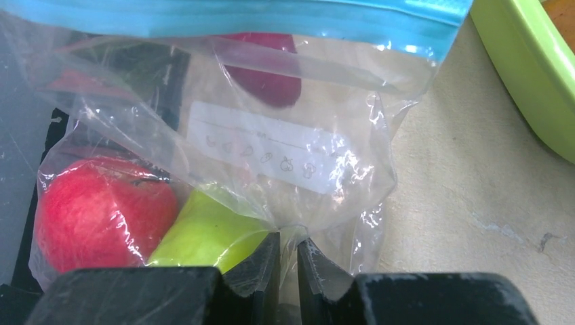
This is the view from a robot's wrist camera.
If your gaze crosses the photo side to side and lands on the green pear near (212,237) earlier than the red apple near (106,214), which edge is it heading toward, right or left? left
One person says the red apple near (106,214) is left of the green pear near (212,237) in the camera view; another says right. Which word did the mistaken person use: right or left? right
